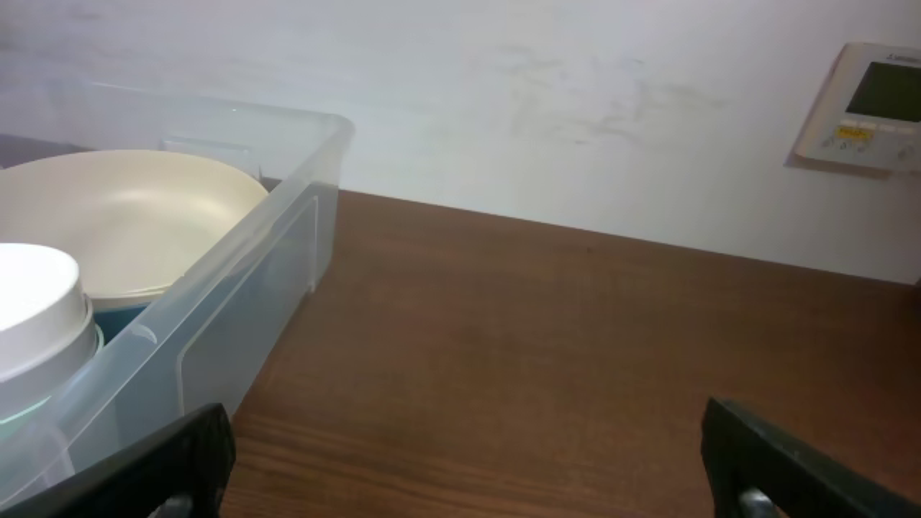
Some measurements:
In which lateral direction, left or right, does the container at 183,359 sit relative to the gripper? Left, no doubt.
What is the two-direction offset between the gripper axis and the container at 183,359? Go 11.9 centimeters left and 5.3 centimeters down.
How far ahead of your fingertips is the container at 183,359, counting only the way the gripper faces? Approx. 9.3 centimeters.
